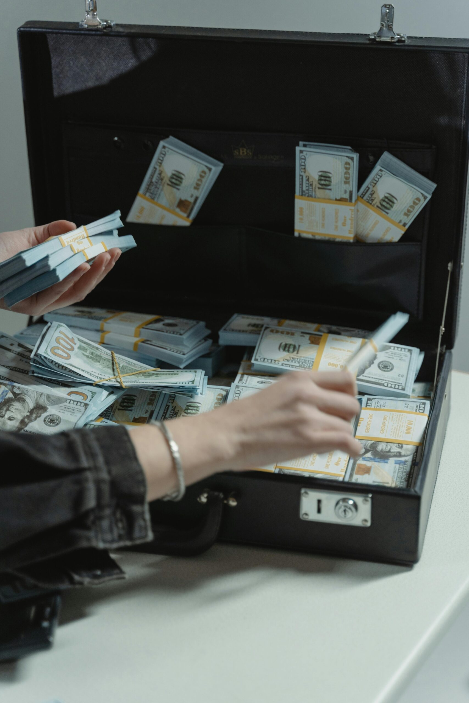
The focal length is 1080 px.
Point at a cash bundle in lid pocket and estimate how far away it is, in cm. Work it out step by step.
Position in the image: (325, 192)
Opposite edges: (325, 144), (326, 239)
Span in the image = √((326 − 325)² + (239 − 144)²) = 95 px
True span ≈ 10.0 cm
Distance = focal length × true span ÷ span in the image = 1080 × 10.0 ÷ 95 = 113.7 cm
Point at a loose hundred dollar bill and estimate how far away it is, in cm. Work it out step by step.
Position in the image: (102, 364)
Opposite edges: (34, 349), (205, 388)
Span in the image = √((205 − 34)² + (388 − 349)²) = 175 px
True span ≈ 17.0 cm
Distance = focal length × true span ÷ span in the image = 1080 × 17.0 ÷ 175 = 104.9 cm
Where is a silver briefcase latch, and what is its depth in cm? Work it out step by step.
Position in the image: (335, 507)
Opposite edges: (299, 502), (370, 512)
Span in the image = √((370 − 299)² + (512 − 502)²) = 72 px
True span ≈ 5.7 cm
Distance = focal length × true span ÷ span in the image = 1080 × 5.7 ÷ 72 = 85.5 cm
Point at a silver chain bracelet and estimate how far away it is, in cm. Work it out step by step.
Position in the image: (175, 462)
Opposite edges: (164, 422), (180, 499)
Span in the image = √((180 − 164)² + (499 − 422)²) = 79 px
True span ≈ 5.8 cm
Distance = focal length × true span ÷ span in the image = 1080 × 5.8 ÷ 79 = 79.3 cm
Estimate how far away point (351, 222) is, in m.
1.14
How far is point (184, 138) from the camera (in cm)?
116.6
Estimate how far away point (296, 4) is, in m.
1.54
